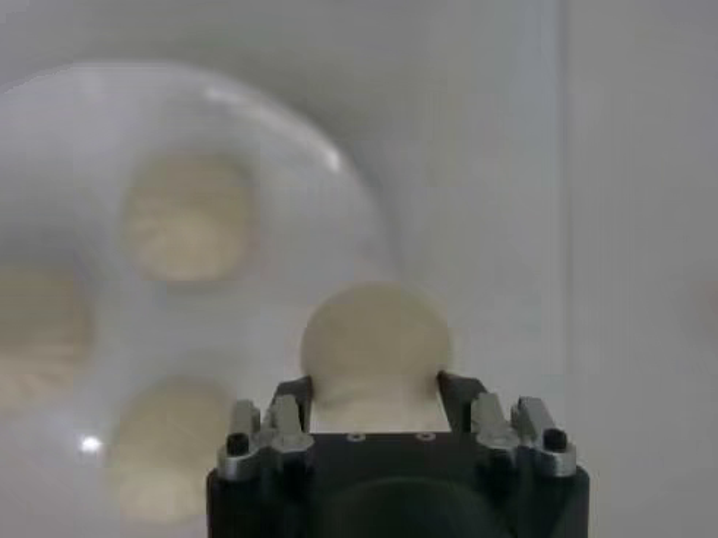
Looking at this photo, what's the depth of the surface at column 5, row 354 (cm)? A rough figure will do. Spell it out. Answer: twenty-seven centimetres
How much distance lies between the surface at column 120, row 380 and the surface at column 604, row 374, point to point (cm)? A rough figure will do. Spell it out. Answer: forty centimetres
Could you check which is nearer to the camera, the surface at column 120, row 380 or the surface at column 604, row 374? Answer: the surface at column 120, row 380
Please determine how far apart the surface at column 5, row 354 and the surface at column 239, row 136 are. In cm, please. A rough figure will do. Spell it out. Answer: nineteen centimetres
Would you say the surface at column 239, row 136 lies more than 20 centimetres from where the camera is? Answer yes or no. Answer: yes
